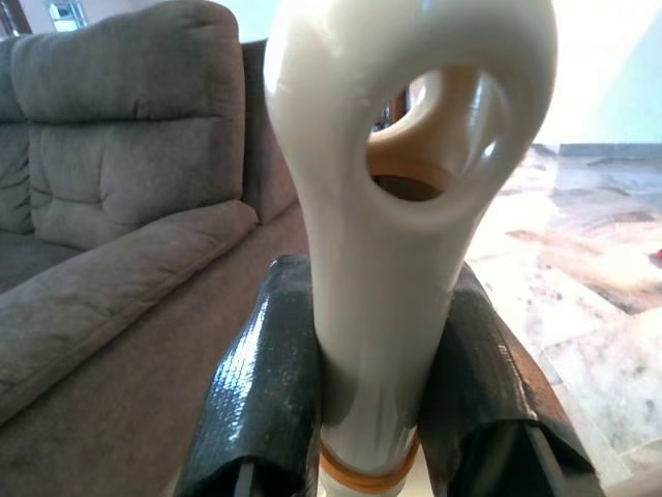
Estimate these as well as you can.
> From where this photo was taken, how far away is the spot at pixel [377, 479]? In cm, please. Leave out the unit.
8.3
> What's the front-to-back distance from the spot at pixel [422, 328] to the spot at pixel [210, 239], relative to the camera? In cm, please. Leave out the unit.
75.3
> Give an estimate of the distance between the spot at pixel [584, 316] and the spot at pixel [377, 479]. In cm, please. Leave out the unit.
135.9
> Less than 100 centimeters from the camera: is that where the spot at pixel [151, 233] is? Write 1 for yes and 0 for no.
1
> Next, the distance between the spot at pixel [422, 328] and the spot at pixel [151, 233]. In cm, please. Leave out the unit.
82.4
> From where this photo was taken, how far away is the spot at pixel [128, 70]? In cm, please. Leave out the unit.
84.2
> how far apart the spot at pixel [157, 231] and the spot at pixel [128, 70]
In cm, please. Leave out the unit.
33.3
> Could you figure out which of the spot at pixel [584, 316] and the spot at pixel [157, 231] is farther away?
spot at pixel [584, 316]
